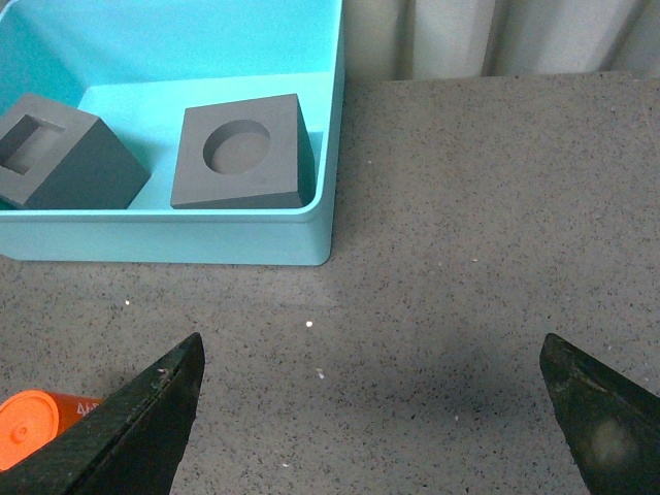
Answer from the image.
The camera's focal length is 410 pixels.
[request] Give me the depth of the spot at 517,288. Use centimetres. Roughly is fine. Reply in plain English.
[reply] Estimated at 31 cm.
[request] How far back from the lens is the spot at 467,172 in centimetres? Roughly is fine. Reply in plain English.
[reply] Roughly 36 cm from the viewpoint.
[request] How far does the spot at 641,245 lie from the point of view of this shot in centimetres? Roughly is fine. Reply in plain English.
[reply] I'd say 31 cm.
[request] In this picture, how far from the camera is the spot at 611,297 in centimetres? Roughly is fine. Reply in plain English.
[reply] About 29 cm from the camera.
[request] What's the length of the vector from the spot at 71,131 to the spot at 641,245 in centimetres? Roughly is fine. Reply in plain English.
[reply] That's roughly 45 cm.
[request] If I'm looking through this camera, how far away is the spot at 630,139 in centimetres? Roughly is fine. Reply in plain English.
[reply] The depth is 35 cm.
[request] The spot at 501,294: less than 57 cm from camera? Write 1 for yes and 0 for no.
[reply] 1
